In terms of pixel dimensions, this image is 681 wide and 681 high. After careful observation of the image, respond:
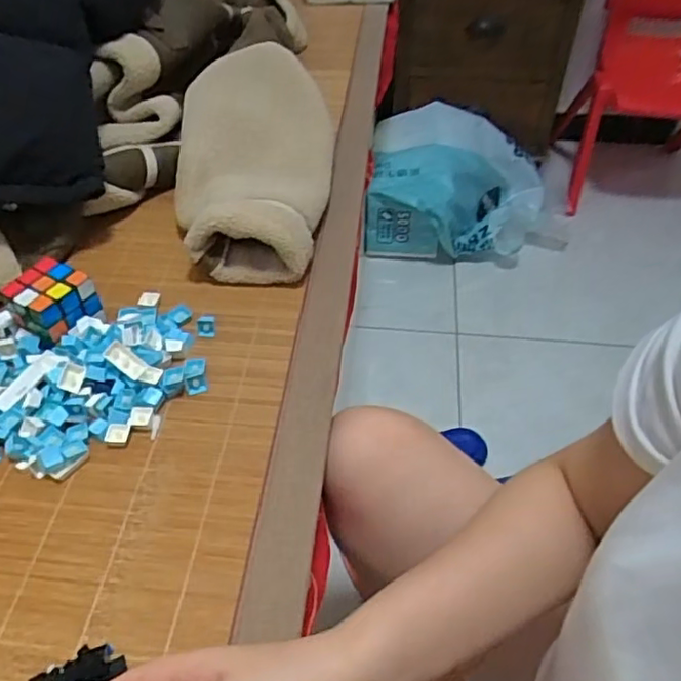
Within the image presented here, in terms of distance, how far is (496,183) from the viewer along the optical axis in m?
1.504

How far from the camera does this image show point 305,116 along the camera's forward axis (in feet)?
2.837

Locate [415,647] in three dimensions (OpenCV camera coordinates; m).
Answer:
(0.042, 0.169, 0.344)

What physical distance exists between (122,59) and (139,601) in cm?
64.7

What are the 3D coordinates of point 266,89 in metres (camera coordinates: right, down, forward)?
(-0.100, -0.338, 0.841)

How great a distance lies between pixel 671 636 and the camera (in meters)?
0.263

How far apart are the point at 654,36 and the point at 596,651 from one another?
1.803 metres

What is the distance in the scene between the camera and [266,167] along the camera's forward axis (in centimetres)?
76.2

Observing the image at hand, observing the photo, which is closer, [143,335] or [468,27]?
[143,335]

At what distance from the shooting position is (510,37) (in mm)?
1355

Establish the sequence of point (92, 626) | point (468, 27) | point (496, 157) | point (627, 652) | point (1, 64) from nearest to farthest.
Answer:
1. point (627, 652)
2. point (92, 626)
3. point (1, 64)
4. point (468, 27)
5. point (496, 157)

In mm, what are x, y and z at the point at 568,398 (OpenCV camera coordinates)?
(433, 110, 1183)

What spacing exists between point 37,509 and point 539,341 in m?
1.032

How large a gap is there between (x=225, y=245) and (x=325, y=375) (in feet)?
0.584

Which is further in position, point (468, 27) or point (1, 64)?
point (468, 27)

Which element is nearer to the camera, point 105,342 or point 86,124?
point 105,342

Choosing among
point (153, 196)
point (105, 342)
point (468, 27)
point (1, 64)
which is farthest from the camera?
point (468, 27)

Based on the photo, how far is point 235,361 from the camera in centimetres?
59.1

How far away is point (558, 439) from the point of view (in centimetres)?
113.0

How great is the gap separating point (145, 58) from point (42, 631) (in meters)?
0.677

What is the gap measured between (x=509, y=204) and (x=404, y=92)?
1.223 feet

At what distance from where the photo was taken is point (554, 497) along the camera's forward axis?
0.405 metres

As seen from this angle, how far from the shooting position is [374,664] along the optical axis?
0.331 metres
